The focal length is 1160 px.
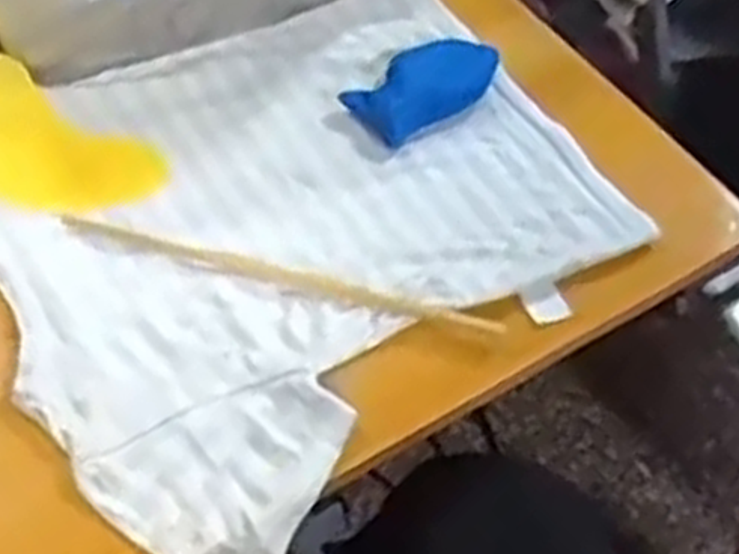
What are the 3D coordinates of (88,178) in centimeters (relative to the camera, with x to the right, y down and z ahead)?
(-15.4, -5.4, 63.4)

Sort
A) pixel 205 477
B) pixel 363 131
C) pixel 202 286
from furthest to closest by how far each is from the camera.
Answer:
1. pixel 363 131
2. pixel 202 286
3. pixel 205 477

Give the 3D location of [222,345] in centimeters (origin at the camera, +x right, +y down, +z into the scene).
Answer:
(-7.0, 3.2, 55.3)

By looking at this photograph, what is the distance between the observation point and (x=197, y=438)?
52.8 cm

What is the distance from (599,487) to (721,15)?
46.5cm

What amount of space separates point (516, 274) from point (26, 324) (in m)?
0.24

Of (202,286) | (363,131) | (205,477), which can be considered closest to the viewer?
(205,477)

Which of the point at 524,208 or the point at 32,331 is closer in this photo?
the point at 32,331

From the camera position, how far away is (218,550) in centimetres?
50.0

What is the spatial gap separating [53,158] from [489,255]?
24.2 cm

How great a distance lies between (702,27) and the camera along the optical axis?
114.2 centimetres

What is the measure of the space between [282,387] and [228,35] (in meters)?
0.26

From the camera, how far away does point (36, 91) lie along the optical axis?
62.7 centimetres

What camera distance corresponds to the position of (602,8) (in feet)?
3.50

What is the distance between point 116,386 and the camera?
53.8 cm

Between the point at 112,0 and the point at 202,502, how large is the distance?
27.7 centimetres

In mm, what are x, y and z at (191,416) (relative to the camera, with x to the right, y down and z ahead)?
(-81, 63, 534)

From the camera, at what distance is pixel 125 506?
50.3cm

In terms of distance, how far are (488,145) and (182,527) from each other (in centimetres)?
27.5

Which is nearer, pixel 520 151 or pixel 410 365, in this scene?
pixel 410 365

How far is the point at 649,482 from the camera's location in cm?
109.1

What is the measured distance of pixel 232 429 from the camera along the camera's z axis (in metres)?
0.53

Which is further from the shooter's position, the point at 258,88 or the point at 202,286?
the point at 258,88
